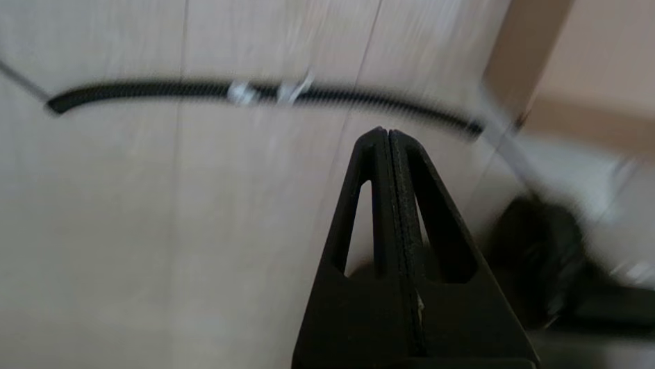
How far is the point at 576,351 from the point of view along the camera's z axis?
0.417m

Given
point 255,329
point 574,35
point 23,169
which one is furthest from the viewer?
point 255,329

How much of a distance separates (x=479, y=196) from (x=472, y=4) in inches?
10.39

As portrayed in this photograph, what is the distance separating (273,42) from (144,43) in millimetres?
148

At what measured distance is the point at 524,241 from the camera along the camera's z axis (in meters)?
0.544

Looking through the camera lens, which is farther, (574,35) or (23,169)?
(23,169)

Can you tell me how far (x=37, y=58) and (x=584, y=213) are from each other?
29.14 inches

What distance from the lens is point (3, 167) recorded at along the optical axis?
628 mm

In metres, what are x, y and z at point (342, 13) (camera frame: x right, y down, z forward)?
(0.016, -0.189, 0.491)

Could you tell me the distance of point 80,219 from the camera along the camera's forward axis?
677 millimetres

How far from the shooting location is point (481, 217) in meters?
0.646

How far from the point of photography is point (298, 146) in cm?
59.0

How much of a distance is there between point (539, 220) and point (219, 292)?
50.3 cm

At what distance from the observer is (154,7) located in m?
0.494

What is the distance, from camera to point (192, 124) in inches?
22.69

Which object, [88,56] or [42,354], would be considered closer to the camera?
[88,56]

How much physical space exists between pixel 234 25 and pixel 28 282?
0.571 metres

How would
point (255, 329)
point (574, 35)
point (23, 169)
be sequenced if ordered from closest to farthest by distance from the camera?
point (574, 35) → point (23, 169) → point (255, 329)

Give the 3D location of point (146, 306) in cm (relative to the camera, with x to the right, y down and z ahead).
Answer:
(-30.5, 20.6, 78.5)

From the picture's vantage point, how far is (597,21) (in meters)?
0.480

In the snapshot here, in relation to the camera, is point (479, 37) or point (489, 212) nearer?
point (479, 37)

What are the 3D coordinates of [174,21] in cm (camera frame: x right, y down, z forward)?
(-17.0, -18.2, 50.2)

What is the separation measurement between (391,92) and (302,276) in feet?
1.111
